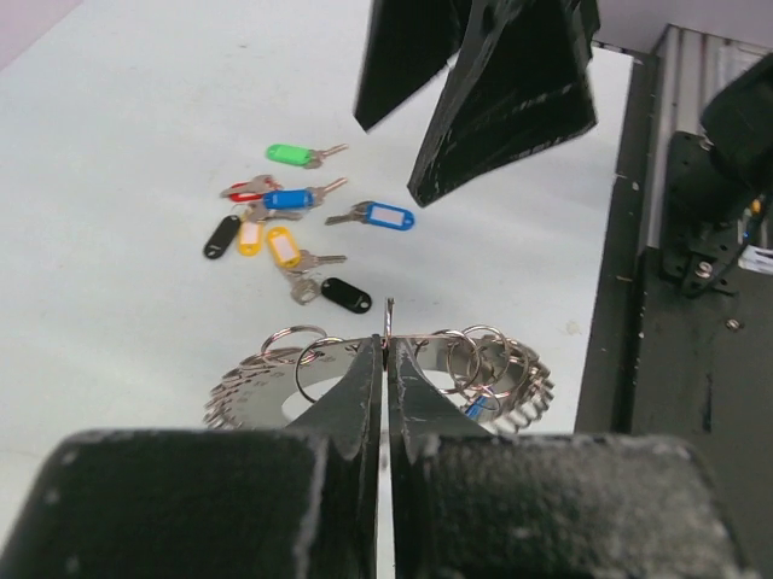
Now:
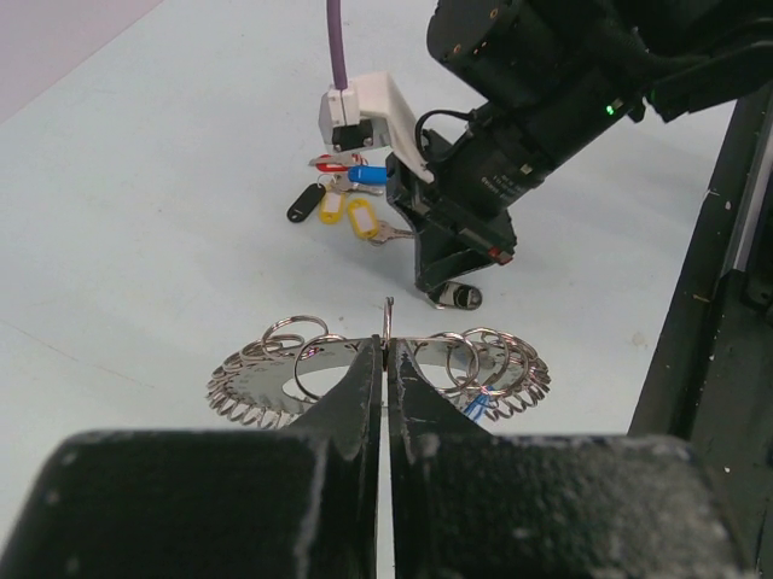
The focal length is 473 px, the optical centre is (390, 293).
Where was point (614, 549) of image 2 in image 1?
on the gripper
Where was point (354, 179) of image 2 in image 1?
[270, 205]
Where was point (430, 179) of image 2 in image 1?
moved
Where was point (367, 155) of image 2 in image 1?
[281, 178]
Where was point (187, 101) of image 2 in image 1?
[79, 144]
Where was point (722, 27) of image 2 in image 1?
moved
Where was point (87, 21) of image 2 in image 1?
out of view
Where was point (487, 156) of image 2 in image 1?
moved
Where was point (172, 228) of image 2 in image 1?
[77, 283]
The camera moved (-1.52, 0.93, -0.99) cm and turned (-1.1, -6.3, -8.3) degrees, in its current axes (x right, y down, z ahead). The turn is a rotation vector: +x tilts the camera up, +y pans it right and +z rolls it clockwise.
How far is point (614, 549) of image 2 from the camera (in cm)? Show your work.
Same point in image 1: it moves with the camera, so can't triangulate
Depth: about 3.0 cm
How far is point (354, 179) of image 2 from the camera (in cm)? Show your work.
Same point in image 1: (270, 205)
Lens distortion: small
Corrected for the turn = (270, 205) rotated by (1.1, 6.3, 8.3) degrees = (338, 185)
Parallax in x = 338 - 354 = -16 px
Pixels from centre = 338 - 390 = -52 px
Depth = (focal length * move right - pixels from centre * move ahead) / parallax = (473 * (-1.52) - (-52) * (-0.99)) / (-16) = (-718.96 - 51.48) / (-16) = -770.44 / (-16) = 48.2 cm
